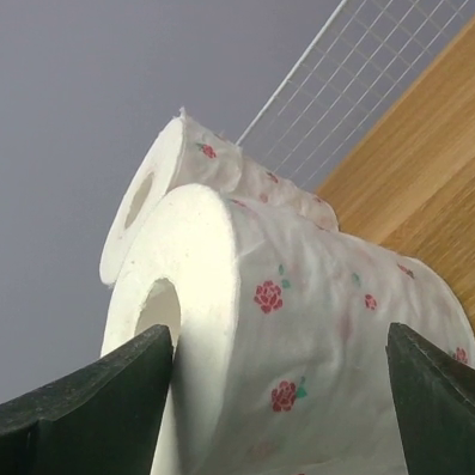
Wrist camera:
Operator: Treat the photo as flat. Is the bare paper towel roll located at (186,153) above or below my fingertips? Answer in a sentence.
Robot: In the photo, the bare paper towel roll located at (186,153) is above the fingertips.
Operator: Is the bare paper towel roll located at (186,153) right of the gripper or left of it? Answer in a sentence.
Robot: I'd say left.
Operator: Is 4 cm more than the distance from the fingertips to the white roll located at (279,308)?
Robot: yes
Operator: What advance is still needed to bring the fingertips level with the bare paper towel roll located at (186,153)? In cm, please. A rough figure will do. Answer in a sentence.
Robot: I'd say 13 cm.
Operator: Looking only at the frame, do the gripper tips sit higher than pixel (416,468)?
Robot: Yes.
